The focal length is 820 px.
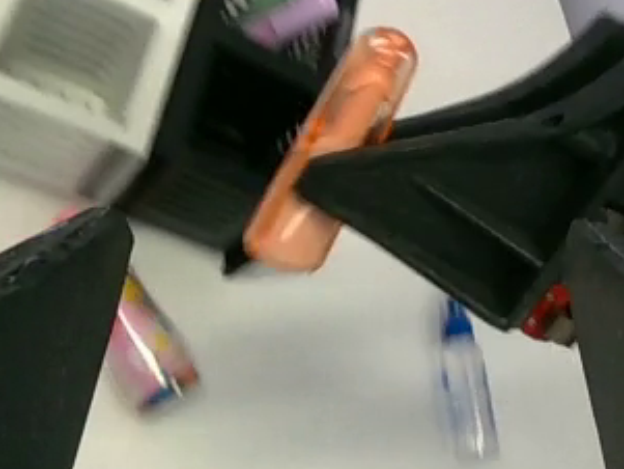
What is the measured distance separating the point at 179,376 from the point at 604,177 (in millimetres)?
332

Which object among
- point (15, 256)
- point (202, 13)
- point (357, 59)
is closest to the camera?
point (15, 256)

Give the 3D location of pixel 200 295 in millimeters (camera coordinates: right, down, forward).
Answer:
(-76, 41, 578)

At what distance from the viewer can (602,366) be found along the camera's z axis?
127 millimetres

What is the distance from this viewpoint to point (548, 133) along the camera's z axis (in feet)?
0.773

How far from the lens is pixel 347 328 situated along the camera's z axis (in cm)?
63.1

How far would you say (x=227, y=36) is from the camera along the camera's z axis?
496mm

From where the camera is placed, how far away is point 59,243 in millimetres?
128

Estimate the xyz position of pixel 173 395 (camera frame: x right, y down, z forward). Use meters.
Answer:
(-0.082, 0.094, 0.506)

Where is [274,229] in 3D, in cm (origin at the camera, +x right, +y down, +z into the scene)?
(-1.2, -0.2, 26.5)

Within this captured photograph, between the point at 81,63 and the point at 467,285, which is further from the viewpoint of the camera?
the point at 81,63

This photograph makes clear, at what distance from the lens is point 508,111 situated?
0.262 meters

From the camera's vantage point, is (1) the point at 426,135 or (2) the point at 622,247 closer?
(2) the point at 622,247

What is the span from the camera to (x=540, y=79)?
266mm

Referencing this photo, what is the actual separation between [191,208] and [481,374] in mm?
275

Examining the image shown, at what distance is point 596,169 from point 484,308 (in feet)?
0.183

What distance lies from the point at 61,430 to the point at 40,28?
1.359ft

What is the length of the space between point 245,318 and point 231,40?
200 millimetres

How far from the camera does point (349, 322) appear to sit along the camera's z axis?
63.4 cm

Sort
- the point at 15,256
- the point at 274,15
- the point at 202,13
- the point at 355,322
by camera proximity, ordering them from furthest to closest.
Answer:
the point at 355,322 > the point at 274,15 > the point at 202,13 > the point at 15,256

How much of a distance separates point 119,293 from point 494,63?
735 mm

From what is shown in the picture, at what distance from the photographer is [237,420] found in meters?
0.564
